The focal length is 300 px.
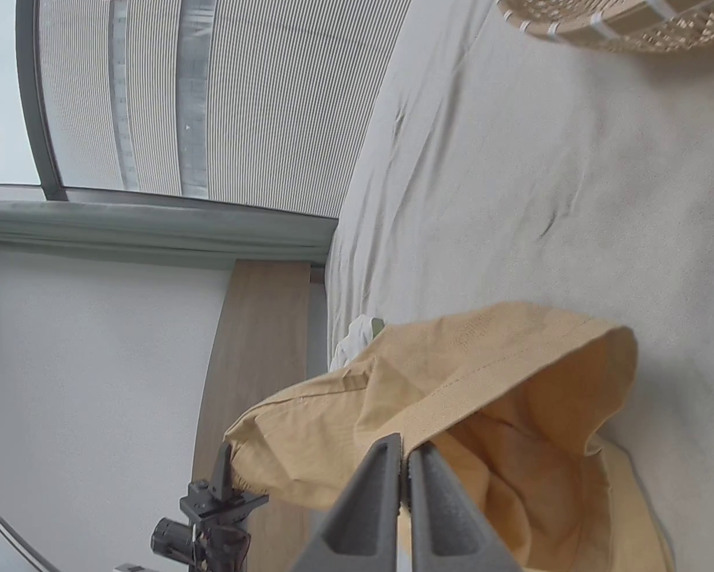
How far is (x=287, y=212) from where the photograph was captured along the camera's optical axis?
145.5 cm

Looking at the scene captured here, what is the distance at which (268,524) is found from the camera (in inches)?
31.30

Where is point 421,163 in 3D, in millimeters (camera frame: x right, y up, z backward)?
(103, 202, -466)

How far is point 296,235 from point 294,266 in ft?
0.613

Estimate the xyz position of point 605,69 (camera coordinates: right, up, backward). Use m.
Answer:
(0.172, 0.157, -0.139)

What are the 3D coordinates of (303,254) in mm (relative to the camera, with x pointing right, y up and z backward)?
(-272, 162, -1532)

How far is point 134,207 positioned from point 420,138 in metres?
1.387

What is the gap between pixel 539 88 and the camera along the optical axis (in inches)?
8.25

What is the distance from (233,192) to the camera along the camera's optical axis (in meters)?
1.397

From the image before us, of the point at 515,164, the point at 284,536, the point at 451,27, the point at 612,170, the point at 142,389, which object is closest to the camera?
the point at 612,170

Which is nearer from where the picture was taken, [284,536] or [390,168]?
[390,168]

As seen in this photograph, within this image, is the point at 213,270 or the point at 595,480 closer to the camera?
the point at 595,480

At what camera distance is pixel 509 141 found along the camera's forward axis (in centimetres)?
25.4

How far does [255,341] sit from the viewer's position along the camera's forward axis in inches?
49.07

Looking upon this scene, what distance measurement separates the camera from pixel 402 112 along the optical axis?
62.5 cm

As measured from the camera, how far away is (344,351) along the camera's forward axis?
2.176 ft

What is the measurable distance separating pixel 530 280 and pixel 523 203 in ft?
0.231

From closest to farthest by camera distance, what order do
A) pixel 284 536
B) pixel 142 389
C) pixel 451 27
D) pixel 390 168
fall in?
1. pixel 451 27
2. pixel 390 168
3. pixel 284 536
4. pixel 142 389

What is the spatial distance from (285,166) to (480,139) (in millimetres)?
1173

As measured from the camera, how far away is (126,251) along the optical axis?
4.549 ft

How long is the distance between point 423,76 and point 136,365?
1.433 meters

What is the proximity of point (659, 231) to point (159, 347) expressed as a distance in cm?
152.9

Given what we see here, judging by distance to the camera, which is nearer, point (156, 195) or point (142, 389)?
point (142, 389)
